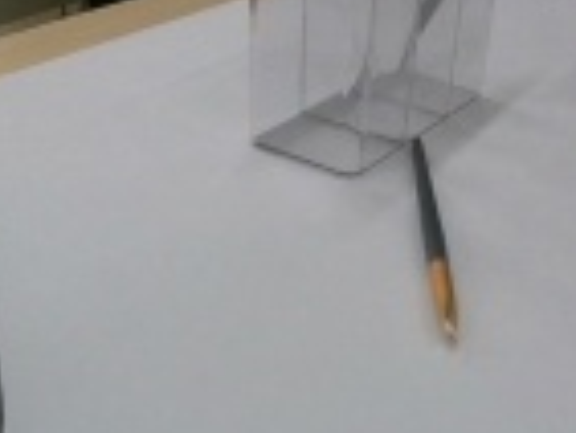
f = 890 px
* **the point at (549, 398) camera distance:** 10.3 inches.
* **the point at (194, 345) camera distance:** 11.0 inches.
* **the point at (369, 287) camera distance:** 12.2 inches.
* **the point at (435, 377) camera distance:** 10.6 inches.
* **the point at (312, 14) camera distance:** 14.0 inches.
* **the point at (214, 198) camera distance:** 14.2 inches.
